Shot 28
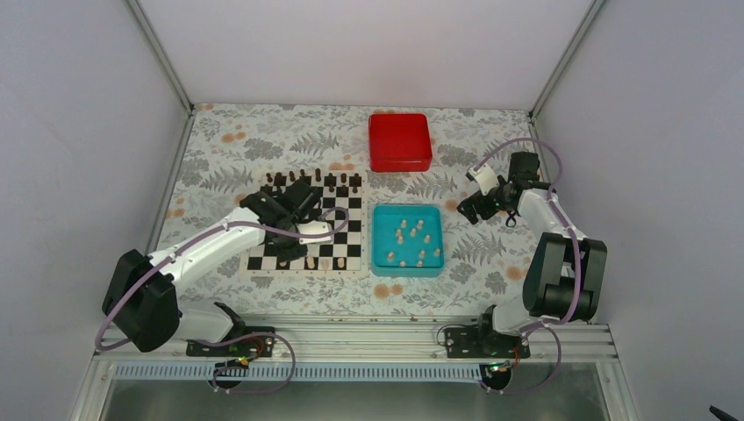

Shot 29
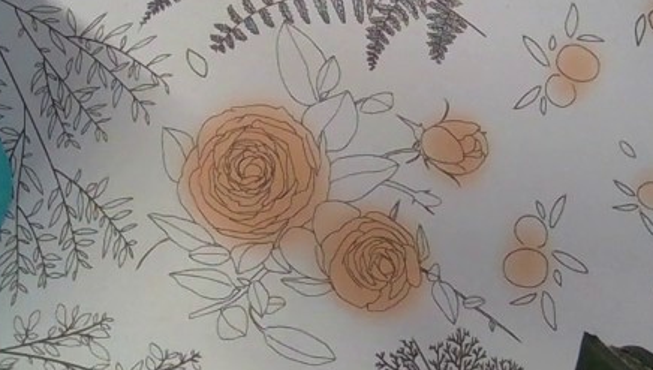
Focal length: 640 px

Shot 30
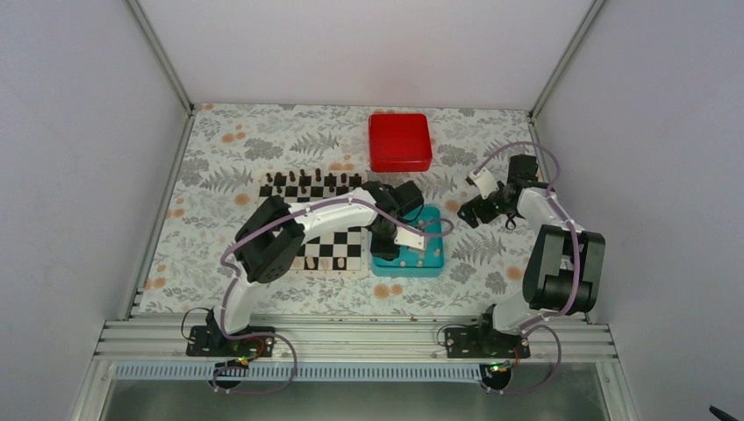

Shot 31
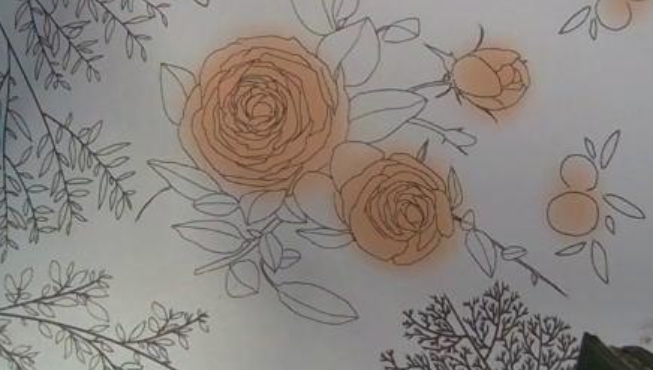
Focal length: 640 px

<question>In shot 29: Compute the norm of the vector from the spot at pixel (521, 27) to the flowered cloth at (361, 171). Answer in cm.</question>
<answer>Around 6.4 centimetres.</answer>
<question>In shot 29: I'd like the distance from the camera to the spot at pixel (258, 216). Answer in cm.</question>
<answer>Around 17.9 centimetres.</answer>
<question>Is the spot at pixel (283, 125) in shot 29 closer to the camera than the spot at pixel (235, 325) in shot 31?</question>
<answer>No.</answer>
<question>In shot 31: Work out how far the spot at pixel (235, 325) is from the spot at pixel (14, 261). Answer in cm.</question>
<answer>Around 5.8 centimetres.</answer>
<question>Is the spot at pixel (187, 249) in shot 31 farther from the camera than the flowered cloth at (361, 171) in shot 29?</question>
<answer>No.</answer>
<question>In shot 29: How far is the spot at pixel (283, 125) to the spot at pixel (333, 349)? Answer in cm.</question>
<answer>Around 6.4 centimetres.</answer>
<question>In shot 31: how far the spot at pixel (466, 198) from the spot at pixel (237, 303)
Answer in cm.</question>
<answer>Around 6.2 centimetres.</answer>
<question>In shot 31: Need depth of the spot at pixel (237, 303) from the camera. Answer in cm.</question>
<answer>Around 15.8 centimetres.</answer>
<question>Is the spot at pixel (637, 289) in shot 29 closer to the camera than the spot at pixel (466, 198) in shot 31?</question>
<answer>No.</answer>
